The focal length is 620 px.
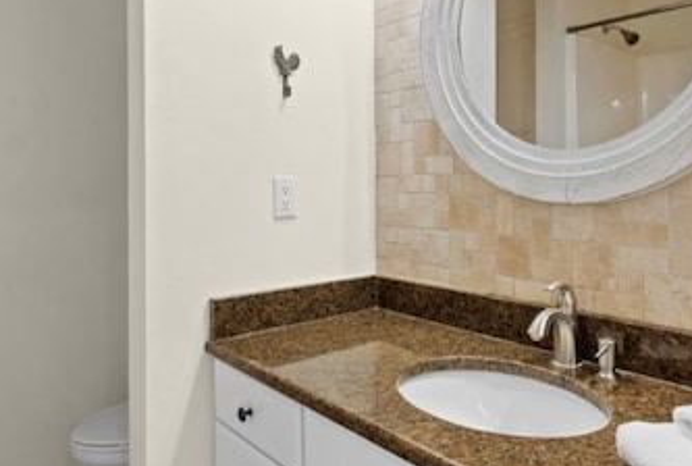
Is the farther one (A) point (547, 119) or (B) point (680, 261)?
(A) point (547, 119)

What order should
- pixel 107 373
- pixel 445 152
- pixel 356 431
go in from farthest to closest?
1. pixel 107 373
2. pixel 445 152
3. pixel 356 431

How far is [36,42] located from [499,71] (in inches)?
60.5

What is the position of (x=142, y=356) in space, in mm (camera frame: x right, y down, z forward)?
(-461, 278, 1480)

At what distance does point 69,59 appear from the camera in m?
2.14

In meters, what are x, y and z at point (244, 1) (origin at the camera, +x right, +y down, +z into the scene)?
(-0.25, -0.58, 1.54)

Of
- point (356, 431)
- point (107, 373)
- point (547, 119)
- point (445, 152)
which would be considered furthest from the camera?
point (107, 373)

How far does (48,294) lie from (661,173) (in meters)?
1.92

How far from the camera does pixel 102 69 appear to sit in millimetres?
2210

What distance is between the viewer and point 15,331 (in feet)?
6.93

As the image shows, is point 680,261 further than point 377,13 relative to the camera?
No

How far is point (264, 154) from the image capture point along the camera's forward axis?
161cm

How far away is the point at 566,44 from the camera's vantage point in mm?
1331

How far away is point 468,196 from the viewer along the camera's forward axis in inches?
61.5

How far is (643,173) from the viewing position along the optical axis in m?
1.18

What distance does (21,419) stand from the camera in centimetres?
215

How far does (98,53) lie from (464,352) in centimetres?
165

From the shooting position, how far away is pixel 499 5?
146 cm

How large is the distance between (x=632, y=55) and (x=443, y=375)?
2.55 ft

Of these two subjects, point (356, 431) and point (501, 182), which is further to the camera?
point (501, 182)

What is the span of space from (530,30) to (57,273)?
1.71 metres

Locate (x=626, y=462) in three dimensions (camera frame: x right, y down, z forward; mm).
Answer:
(380, 306, 838)

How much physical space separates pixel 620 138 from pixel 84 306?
72.2 inches
